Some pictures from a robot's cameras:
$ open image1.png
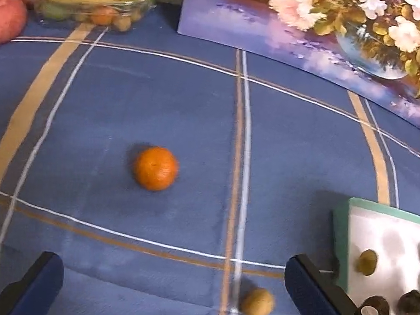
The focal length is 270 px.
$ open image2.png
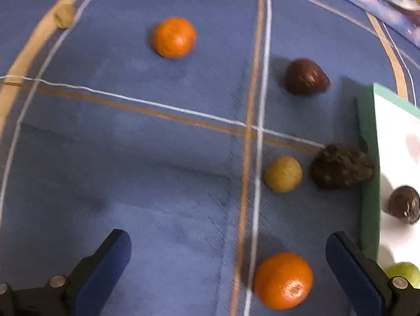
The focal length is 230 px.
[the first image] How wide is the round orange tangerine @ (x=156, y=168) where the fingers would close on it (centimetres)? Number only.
3.8

